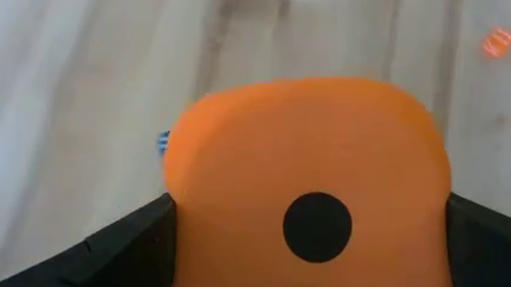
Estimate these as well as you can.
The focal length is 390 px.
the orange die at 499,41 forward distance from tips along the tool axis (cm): 17.3
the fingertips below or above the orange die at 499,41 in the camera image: below
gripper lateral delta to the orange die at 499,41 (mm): right: 142
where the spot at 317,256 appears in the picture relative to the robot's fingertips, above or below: below
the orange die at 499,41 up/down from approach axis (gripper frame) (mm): up: 29
